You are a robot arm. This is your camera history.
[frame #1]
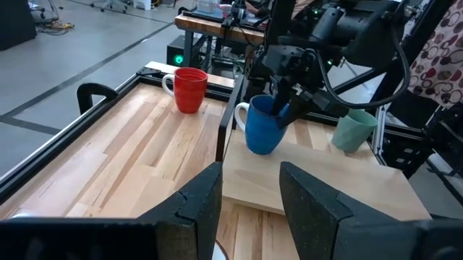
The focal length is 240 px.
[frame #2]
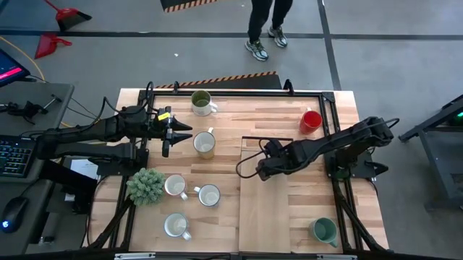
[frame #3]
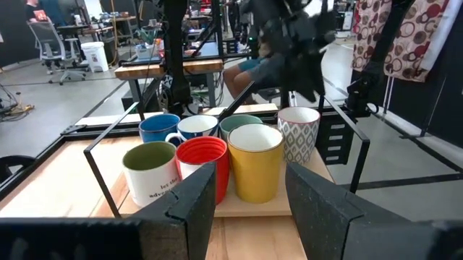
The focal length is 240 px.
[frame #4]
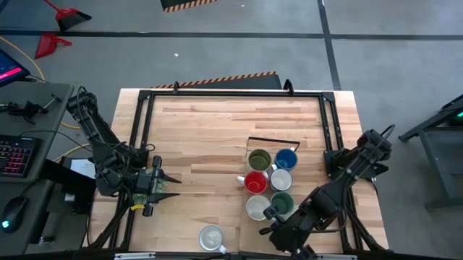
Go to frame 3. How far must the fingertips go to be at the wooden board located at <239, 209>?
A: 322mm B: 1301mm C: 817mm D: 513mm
A
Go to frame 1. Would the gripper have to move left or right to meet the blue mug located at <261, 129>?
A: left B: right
B
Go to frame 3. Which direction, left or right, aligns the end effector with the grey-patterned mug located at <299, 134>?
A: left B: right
B
